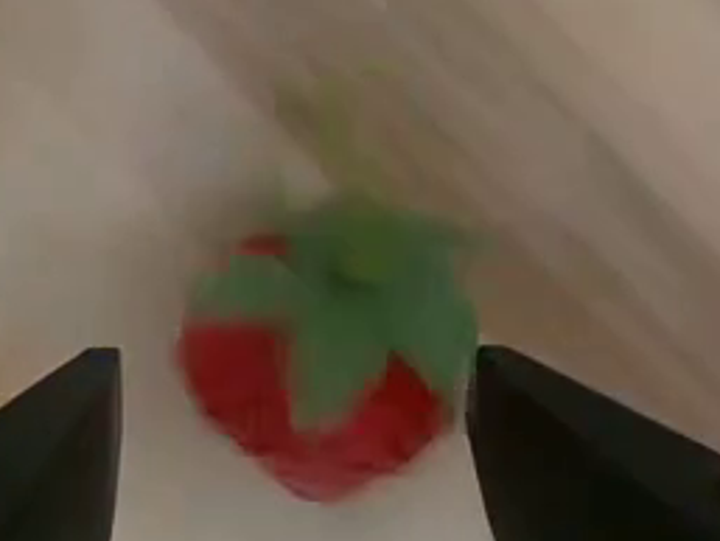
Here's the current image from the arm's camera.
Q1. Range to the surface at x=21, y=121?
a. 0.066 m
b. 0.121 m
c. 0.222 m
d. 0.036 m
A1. b

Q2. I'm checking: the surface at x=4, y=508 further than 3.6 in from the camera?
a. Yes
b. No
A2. b

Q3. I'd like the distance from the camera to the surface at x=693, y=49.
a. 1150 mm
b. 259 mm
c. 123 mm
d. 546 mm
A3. c

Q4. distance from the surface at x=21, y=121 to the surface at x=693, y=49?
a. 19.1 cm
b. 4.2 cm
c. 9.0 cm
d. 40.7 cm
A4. c

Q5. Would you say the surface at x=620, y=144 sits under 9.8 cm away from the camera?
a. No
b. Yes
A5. a

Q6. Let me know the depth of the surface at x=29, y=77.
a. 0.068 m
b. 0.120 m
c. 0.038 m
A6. b

